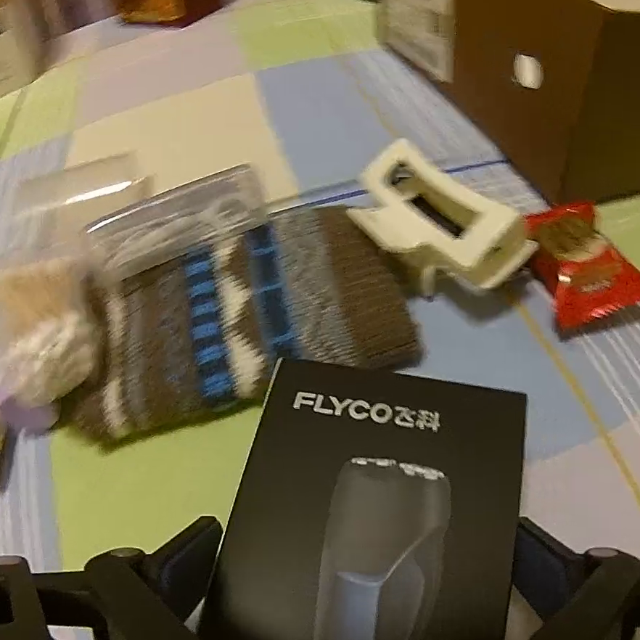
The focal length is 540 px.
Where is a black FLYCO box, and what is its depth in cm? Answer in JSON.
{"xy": [372, 527], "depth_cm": 12.6}
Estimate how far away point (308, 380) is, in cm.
15.6
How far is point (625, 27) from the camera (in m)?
0.176
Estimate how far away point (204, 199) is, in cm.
22.8
